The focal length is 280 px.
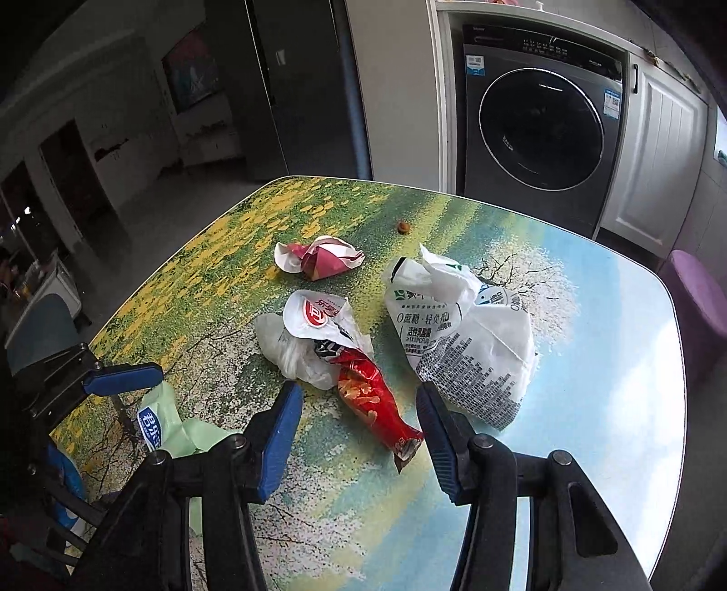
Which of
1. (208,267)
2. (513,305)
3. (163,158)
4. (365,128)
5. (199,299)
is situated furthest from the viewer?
(163,158)

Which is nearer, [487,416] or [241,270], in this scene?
[487,416]

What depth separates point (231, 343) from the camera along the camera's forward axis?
0.664 ft

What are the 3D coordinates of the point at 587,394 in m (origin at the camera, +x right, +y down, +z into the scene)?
(0.147, 0.050, 0.130)

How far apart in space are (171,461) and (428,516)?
0.385ft

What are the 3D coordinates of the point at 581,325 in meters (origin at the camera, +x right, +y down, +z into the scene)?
(0.168, 0.007, 0.162)

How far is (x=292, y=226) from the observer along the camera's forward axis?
0.987 feet

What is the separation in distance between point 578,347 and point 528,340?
0.075 meters

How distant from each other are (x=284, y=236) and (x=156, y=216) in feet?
8.503

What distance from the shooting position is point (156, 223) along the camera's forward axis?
1.818m

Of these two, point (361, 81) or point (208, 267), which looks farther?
point (361, 81)

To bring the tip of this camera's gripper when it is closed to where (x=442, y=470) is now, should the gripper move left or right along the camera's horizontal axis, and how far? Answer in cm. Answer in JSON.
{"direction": "right", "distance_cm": 2.5}

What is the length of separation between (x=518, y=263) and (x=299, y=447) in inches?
8.67

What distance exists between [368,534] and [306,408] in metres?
0.083

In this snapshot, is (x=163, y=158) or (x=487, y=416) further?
(x=163, y=158)

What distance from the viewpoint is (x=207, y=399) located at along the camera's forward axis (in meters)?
0.172

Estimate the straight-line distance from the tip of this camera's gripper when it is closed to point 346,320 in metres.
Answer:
0.045

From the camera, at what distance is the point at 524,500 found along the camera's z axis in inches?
4.10

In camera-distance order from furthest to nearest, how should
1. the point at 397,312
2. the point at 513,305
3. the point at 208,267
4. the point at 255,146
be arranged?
the point at 255,146
the point at 208,267
the point at 397,312
the point at 513,305

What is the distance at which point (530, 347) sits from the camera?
0.402 feet

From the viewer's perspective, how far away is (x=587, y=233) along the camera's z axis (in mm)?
820

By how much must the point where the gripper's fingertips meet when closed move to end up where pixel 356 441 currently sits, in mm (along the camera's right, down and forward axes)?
(-2, 32, 14)

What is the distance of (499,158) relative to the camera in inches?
33.24

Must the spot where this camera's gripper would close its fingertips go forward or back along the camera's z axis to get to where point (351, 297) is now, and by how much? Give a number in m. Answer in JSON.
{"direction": "forward", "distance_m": 0.085}

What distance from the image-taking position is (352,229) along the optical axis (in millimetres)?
275

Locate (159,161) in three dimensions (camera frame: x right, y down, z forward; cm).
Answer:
(-288.7, -225.3, 280.7)

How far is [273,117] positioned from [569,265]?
5.139ft
